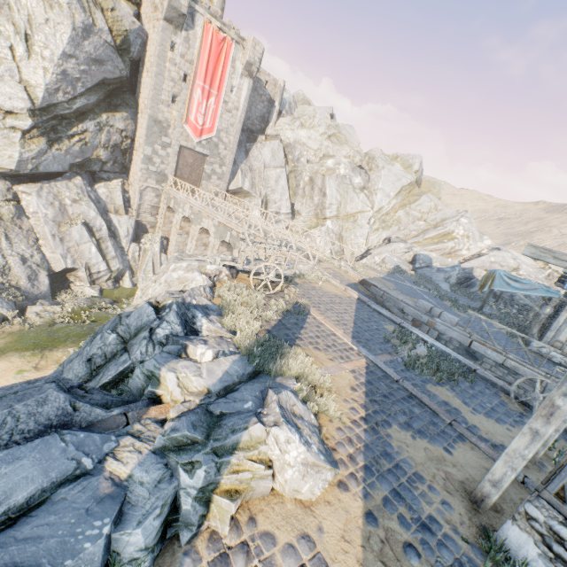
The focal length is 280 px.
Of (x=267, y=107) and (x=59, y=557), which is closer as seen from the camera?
(x=59, y=557)

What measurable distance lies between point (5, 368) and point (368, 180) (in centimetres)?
3658

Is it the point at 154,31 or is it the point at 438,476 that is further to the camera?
the point at 154,31

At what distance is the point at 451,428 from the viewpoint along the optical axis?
639 centimetres

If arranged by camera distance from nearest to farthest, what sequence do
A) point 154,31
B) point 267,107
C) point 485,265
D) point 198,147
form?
point 154,31, point 198,147, point 485,265, point 267,107

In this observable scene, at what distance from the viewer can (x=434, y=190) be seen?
39.9 meters

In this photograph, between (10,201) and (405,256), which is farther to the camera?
(405,256)

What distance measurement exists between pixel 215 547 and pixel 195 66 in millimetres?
30033

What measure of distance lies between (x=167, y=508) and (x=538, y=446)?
16.5 ft

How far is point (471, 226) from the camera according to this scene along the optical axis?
101 ft

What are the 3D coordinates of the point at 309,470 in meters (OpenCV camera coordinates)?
(0.36, 2.60, 3.93)

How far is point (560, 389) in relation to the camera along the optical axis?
3.95 m

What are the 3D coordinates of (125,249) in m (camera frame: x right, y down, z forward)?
(-13.62, -2.94, 24.42)

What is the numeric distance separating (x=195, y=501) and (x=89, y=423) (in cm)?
188

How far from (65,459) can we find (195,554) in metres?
1.77

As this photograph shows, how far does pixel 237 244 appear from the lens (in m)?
20.1

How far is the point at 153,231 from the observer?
27.4 meters

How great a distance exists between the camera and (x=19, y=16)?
1672cm

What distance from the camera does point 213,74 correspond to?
81.2 ft

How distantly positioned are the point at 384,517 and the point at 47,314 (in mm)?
20393

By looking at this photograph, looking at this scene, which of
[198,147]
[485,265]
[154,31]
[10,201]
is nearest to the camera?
[10,201]

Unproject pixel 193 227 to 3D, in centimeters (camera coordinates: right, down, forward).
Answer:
(-748, -468, 2358)

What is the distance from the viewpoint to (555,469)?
3.85m
